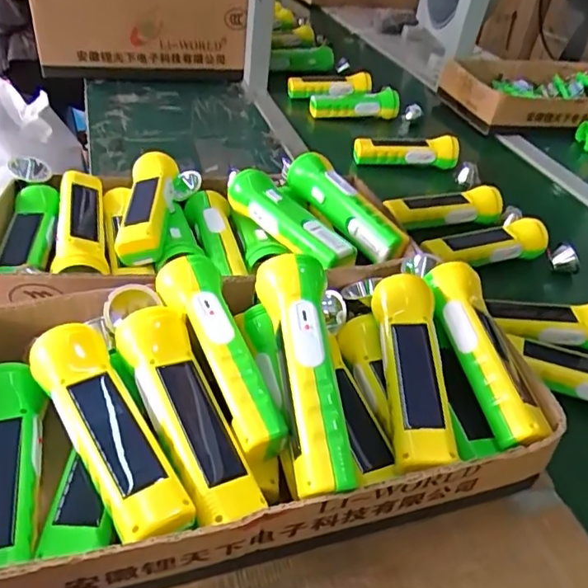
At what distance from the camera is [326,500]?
340mm

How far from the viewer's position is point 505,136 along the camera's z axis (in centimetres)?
107.6

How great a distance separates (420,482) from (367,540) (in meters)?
0.070

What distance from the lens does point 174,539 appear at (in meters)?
0.310

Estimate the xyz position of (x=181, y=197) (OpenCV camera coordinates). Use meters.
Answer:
(-0.132, -0.113, 0.655)

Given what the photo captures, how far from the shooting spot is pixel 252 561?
0.375 metres

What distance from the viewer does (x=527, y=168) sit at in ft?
3.557

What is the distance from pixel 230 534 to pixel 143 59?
1002 millimetres

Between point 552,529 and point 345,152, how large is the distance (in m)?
0.867

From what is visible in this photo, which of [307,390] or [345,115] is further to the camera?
[345,115]

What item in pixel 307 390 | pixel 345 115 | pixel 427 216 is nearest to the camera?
pixel 307 390

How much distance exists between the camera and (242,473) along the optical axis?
35.5 cm

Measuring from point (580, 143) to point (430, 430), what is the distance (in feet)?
2.994

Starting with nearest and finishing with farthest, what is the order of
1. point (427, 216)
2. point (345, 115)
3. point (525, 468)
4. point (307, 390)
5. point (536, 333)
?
point (307, 390) → point (525, 468) → point (536, 333) → point (427, 216) → point (345, 115)

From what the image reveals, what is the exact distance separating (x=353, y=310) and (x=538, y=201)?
707 millimetres

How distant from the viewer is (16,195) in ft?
2.020

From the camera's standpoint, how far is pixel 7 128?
147.4 cm

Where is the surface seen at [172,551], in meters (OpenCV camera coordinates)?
(-0.069, 0.146, 0.318)

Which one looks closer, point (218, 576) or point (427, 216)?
point (218, 576)

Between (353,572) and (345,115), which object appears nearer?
(353,572)

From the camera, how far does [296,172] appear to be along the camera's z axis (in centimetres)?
64.9

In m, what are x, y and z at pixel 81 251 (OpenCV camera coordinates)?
(-0.199, -0.039, 0.525)

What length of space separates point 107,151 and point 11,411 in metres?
0.524
